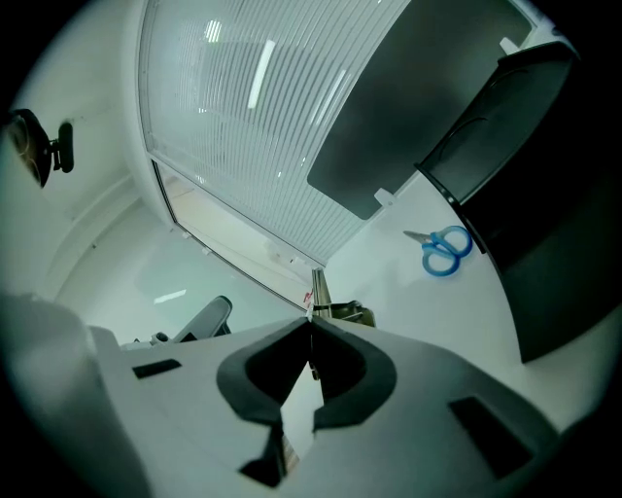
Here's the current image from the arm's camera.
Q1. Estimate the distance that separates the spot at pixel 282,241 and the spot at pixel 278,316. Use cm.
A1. around 98.2 centimeters

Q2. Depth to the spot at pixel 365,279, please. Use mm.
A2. around 306 millimeters

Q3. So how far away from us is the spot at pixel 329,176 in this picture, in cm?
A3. around 40.0 centimeters

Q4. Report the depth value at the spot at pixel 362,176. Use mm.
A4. around 365 millimeters

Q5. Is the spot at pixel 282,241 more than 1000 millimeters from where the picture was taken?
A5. no

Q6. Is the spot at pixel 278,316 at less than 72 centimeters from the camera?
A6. no

